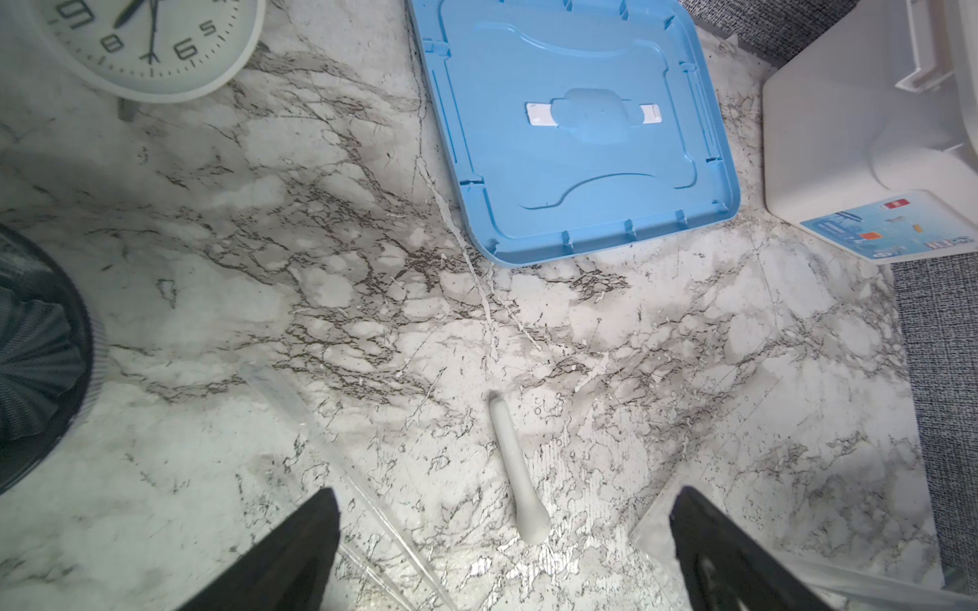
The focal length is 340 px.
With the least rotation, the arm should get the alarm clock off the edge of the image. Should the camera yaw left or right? Right
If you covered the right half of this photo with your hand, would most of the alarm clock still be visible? Yes
